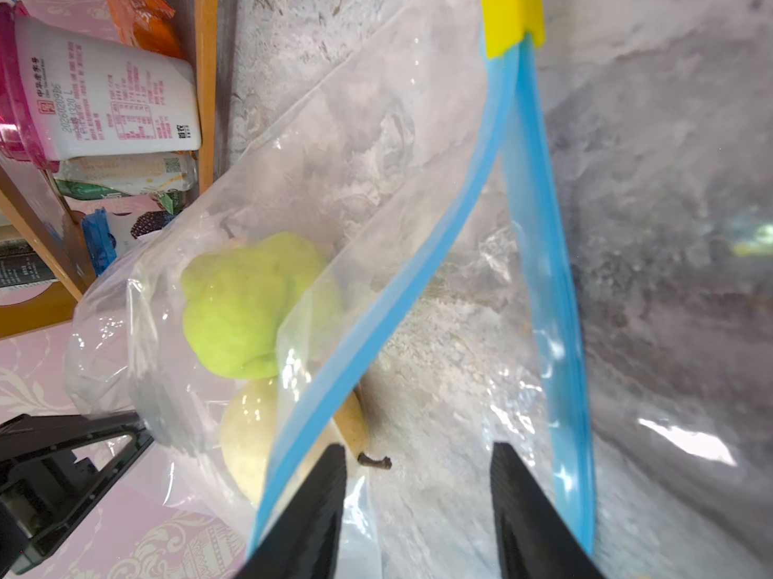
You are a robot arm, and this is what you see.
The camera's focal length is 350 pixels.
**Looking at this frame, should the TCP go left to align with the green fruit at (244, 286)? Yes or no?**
Yes.

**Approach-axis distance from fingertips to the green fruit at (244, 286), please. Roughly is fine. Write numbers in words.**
Eight centimetres.

